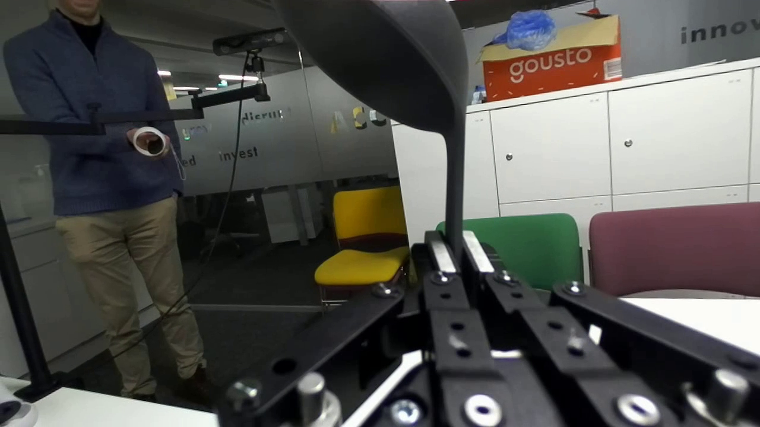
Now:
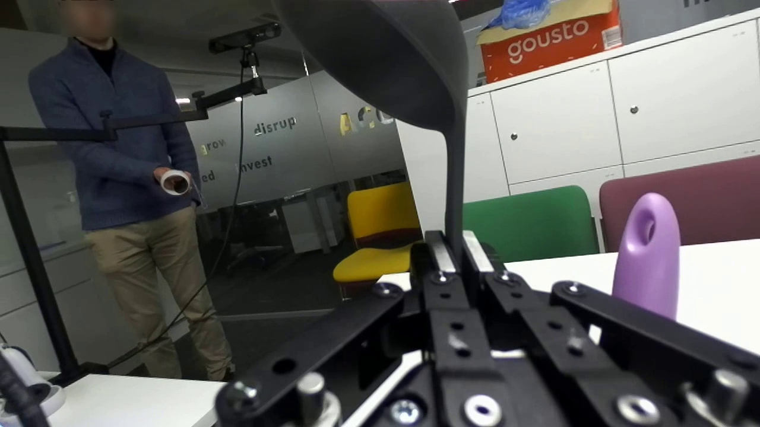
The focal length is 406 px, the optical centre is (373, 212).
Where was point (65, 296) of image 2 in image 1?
[27, 277]
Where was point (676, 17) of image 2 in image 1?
[674, 54]
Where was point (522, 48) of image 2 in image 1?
[524, 69]
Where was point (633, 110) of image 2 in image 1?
[627, 143]
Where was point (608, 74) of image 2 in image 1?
[607, 105]
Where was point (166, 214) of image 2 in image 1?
[146, 204]
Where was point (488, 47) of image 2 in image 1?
[491, 64]
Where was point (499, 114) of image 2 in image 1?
[496, 133]
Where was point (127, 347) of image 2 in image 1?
[91, 334]
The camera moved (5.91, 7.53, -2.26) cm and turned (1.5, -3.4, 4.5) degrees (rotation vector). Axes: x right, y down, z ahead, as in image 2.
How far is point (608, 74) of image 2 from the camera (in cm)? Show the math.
In image 1: (607, 105)
Lens distortion: small
Without the rotation = (607, 105) rotated by (-1.5, 3.4, -4.5) degrees = (629, 93)
Parallax in x = 629 - 608 = 21 px
Pixels from centre = 629 - 373 = 256 px
Depth = (focal length · move right - pixels from centre · move ahead) / parallax = (406 · 5.91 - 256 · (-2.26)) / 21 = (2399.46 - (-578.56)) / 21 = 2978.02 / 21 = 141.8 cm
